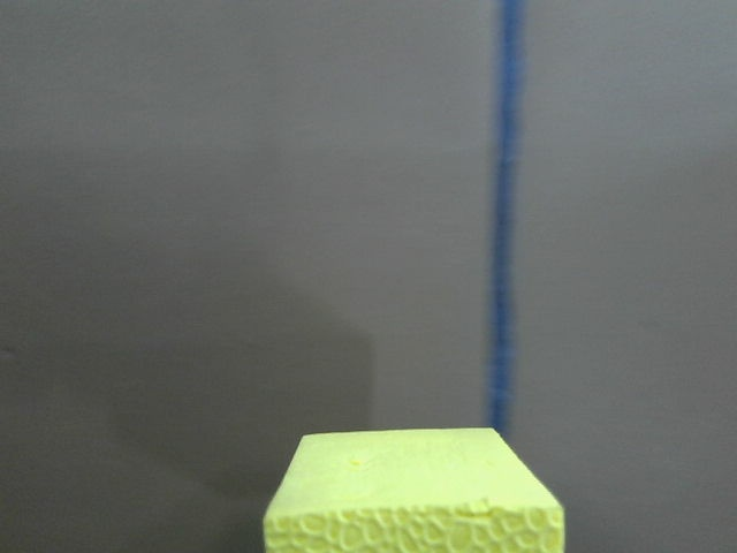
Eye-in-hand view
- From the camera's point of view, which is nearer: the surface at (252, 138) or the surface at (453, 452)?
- The surface at (453, 452).
